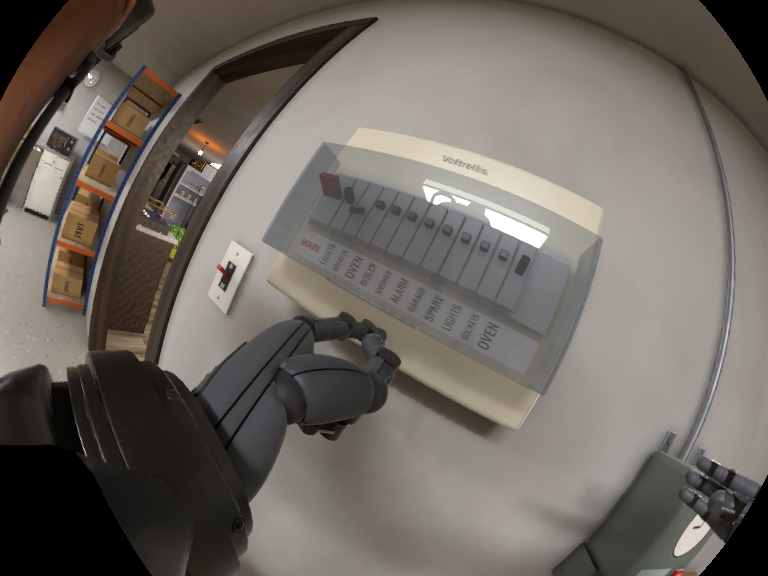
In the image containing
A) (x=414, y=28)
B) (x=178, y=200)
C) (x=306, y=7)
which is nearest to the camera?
(x=414, y=28)

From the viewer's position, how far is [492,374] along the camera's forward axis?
0.20m

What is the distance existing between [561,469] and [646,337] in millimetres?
199

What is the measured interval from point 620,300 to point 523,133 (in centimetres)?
27.6

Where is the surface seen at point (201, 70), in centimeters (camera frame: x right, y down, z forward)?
(-147.8, -176.1, 116.1)

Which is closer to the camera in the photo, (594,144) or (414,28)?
(594,144)

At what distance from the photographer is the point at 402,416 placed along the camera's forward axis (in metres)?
0.28

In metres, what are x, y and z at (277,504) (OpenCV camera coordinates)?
(-0.182, 0.371, 0.303)

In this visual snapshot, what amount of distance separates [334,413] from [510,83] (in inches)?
21.48

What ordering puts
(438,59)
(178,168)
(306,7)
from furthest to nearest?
(178,168)
(306,7)
(438,59)

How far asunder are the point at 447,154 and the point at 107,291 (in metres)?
1.97

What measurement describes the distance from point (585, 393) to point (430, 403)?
19.2 centimetres

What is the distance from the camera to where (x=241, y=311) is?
0.39 meters

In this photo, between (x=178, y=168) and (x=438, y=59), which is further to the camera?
(x=178, y=168)

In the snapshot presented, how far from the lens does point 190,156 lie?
6.31m

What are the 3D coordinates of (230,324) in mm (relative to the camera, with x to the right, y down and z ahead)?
(-271, 64, 395)

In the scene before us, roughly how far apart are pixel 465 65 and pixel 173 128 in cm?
161.9

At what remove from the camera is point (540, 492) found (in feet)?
0.68

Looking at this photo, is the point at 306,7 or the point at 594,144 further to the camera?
the point at 306,7

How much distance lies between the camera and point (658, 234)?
21.2 centimetres

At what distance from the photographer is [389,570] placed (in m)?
0.23

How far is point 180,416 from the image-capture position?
3.4cm

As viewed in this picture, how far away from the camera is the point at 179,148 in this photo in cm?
568.9
